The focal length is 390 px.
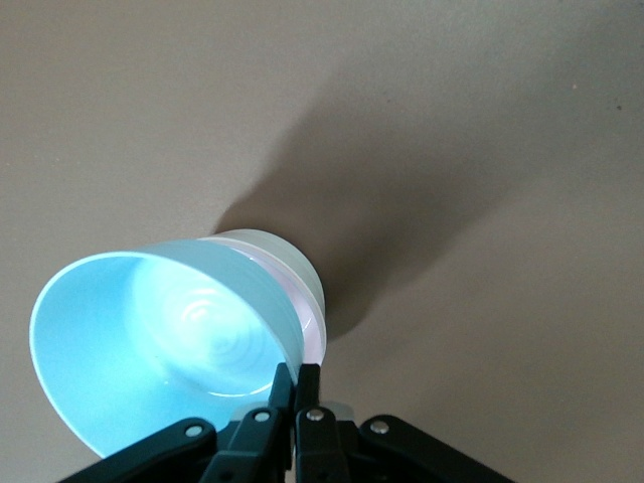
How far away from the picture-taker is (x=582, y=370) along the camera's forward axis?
0.793ft

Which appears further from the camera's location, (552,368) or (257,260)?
(552,368)

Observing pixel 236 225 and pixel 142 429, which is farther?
pixel 236 225

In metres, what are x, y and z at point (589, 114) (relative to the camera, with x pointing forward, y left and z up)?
(0.194, -0.133, 0.065)

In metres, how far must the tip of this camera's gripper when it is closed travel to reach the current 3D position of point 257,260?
0.072

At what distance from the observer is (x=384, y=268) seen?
246mm

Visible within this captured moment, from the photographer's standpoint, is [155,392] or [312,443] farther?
[155,392]

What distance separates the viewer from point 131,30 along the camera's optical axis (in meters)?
0.229

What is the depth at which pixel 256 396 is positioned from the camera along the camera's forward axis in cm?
20.8

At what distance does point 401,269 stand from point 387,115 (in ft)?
0.305

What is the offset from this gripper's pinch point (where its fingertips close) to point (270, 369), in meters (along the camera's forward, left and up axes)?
(0.041, 0.018, -0.007)

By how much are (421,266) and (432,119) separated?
8.7 cm

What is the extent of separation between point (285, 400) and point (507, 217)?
163mm

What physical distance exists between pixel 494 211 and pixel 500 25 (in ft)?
0.312

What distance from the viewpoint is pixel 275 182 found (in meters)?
0.244

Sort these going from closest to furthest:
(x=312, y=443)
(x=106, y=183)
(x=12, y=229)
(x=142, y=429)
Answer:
(x=312, y=443), (x=142, y=429), (x=106, y=183), (x=12, y=229)

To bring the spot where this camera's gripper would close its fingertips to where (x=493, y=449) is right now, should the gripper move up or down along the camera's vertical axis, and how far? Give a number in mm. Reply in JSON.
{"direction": "down", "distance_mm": 87}

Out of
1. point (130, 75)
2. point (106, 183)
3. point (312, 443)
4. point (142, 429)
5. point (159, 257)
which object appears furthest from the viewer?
point (106, 183)

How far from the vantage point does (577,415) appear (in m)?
0.252

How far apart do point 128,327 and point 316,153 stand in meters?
0.141

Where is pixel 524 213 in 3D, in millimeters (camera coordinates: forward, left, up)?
(218, -113, 16)

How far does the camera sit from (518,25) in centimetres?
18.7

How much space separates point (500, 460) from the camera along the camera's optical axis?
276mm

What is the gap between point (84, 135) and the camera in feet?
0.843

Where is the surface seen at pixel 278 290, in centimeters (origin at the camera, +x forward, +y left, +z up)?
(17.4, 2.1, -2.1)

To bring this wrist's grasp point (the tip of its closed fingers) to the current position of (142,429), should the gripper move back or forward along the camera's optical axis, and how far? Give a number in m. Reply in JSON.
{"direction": "forward", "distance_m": 0.030}

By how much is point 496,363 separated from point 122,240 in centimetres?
27.2
